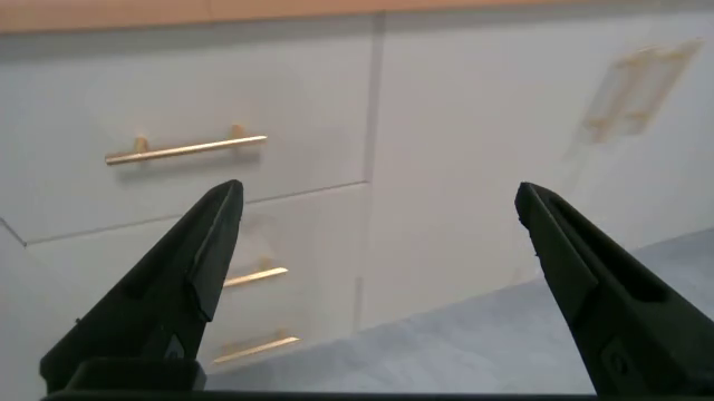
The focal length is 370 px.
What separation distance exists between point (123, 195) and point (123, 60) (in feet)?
0.494

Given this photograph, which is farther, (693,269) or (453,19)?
(693,269)

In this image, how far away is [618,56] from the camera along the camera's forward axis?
1.637 ft

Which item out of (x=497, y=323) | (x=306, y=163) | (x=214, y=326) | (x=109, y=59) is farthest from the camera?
(x=497, y=323)

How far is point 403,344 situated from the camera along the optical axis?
3.075 ft

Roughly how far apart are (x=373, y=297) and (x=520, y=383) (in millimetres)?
475

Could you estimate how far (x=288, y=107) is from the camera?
1.272 feet

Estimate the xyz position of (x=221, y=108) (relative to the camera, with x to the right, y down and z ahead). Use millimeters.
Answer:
(-135, -92, 363)

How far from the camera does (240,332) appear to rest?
0.626m

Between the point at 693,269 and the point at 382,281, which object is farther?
the point at 693,269

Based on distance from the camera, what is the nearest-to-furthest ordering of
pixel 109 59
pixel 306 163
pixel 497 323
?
pixel 109 59
pixel 306 163
pixel 497 323

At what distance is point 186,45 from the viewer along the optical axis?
314mm

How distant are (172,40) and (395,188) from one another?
1.101 ft

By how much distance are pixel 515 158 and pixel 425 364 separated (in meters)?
0.587

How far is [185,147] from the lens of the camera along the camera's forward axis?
0.368 metres

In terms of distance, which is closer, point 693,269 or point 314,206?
point 314,206

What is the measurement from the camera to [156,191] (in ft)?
1.302

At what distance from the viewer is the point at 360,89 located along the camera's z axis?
40.3cm

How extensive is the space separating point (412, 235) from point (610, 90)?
0.379m

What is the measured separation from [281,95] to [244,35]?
0.069 meters

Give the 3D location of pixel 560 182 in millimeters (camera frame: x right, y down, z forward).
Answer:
(386, -34, 677)

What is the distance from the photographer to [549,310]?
1022mm

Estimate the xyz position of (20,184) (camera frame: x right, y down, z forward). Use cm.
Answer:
(-32.1, -1.5, 34.4)
